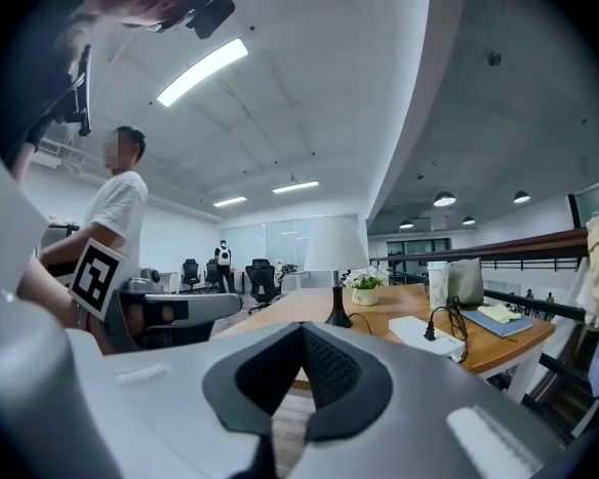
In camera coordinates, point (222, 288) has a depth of 13 ft.
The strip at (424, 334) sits 1 ft from the camera.
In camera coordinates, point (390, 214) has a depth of 18 ft.
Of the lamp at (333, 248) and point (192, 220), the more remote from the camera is point (192, 220).
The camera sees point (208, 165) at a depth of 12 ft.
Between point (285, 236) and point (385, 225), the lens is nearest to point (285, 236).
